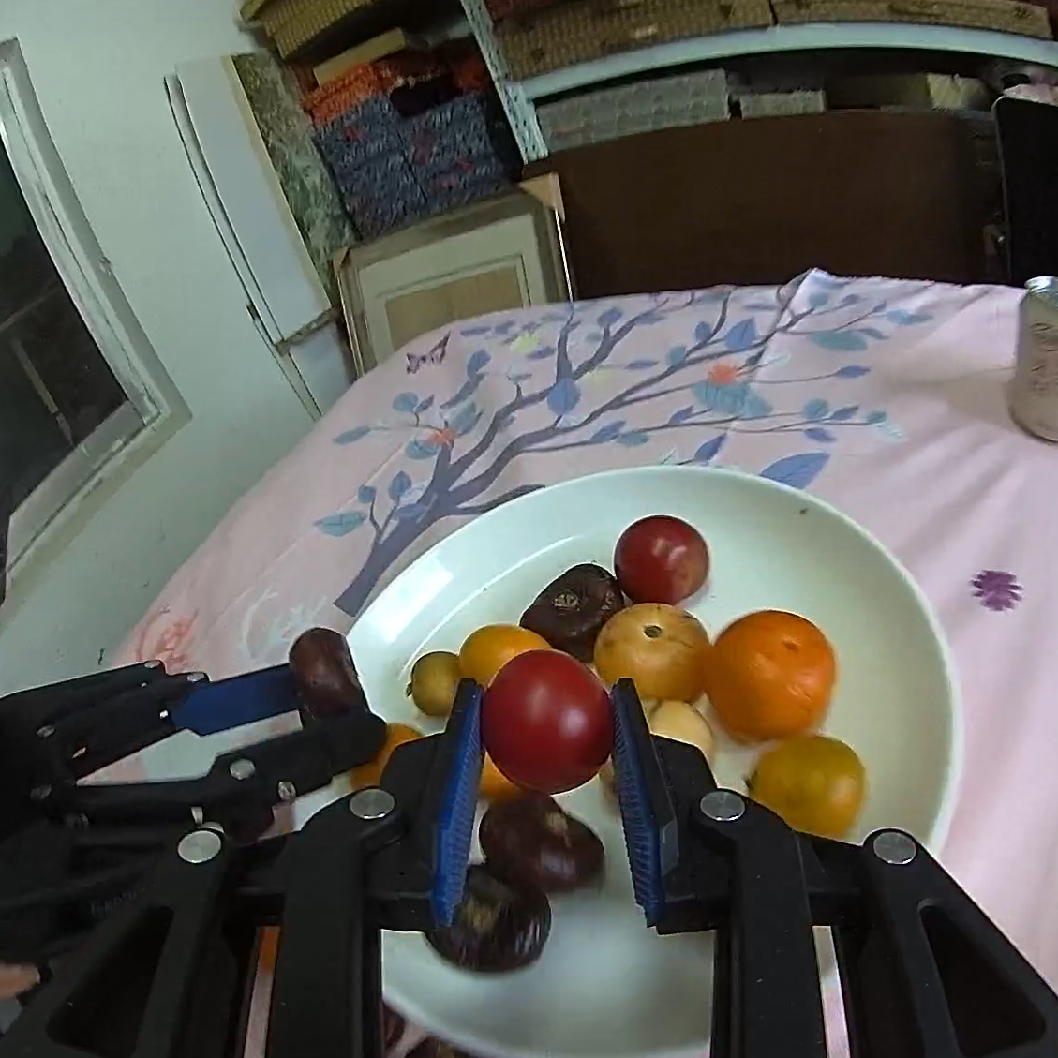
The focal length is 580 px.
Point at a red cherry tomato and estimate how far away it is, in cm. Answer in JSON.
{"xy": [546, 713], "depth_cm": 11.0}
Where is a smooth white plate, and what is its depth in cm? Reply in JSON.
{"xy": [615, 996], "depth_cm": 14.1}
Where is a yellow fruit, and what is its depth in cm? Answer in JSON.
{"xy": [812, 781], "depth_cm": 14.6}
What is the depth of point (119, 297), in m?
0.93
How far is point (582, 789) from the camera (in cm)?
20.6
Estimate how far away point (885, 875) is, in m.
0.06
